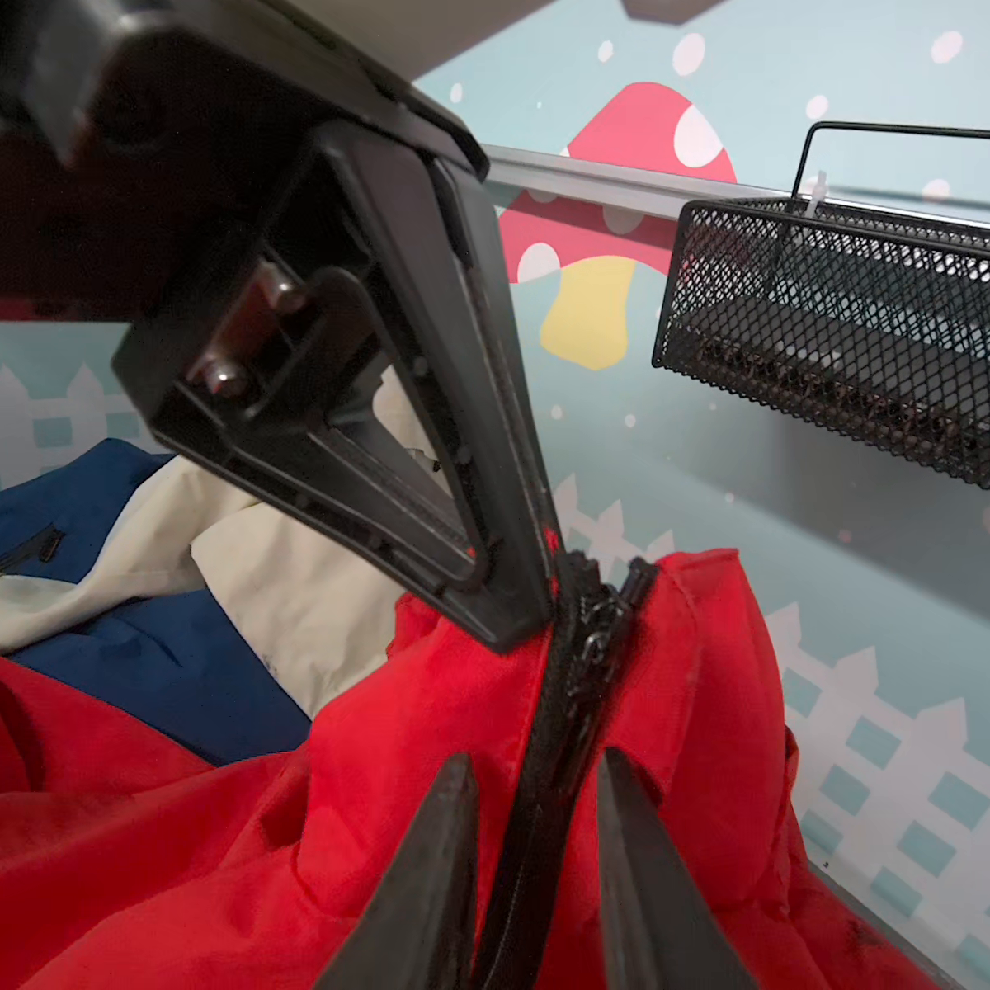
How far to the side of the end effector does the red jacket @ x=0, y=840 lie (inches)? left 8.0 inches
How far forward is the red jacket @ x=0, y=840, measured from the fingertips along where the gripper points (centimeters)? roughly 6.5 centimeters
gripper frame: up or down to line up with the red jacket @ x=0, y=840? down
